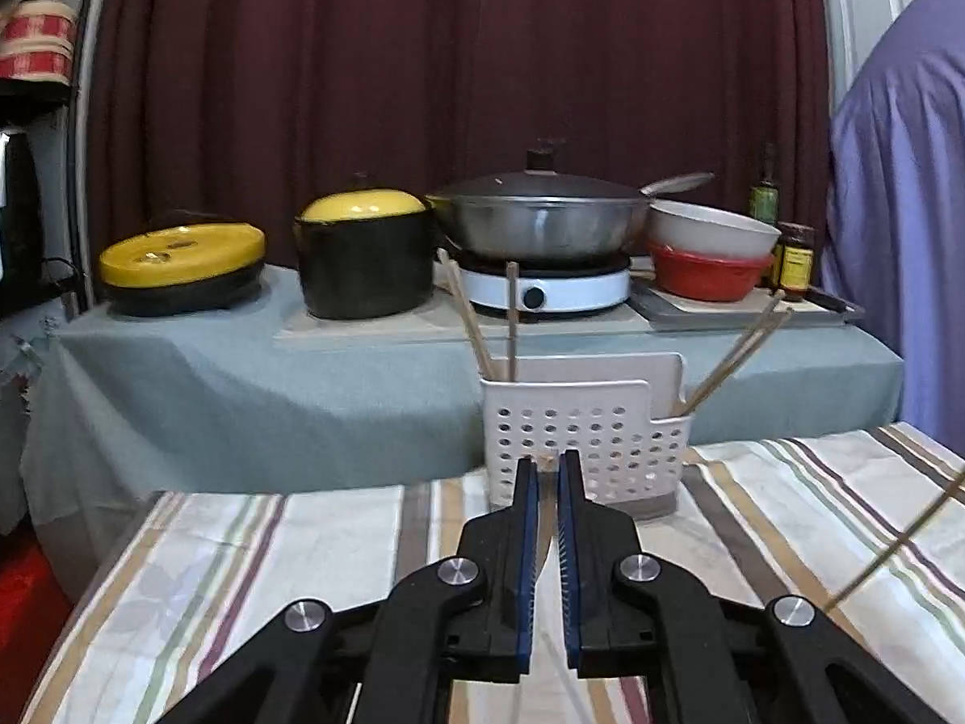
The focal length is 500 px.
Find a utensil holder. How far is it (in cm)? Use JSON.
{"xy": [605, 409], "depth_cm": 40.2}
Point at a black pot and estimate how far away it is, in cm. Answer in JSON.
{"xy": [371, 267], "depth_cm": 63.2}
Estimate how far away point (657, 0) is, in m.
0.894
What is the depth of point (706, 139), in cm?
103.9
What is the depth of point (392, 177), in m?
0.976
